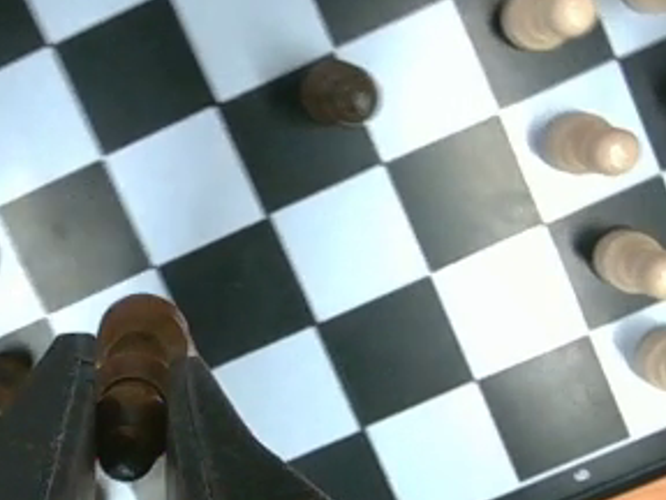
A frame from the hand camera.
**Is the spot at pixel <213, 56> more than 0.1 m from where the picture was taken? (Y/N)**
Y

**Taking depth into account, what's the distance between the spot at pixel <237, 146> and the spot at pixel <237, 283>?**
Approx. 0.036 m

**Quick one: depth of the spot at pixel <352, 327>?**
Approx. 0.268 m

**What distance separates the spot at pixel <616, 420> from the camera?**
Approx. 0.283 m

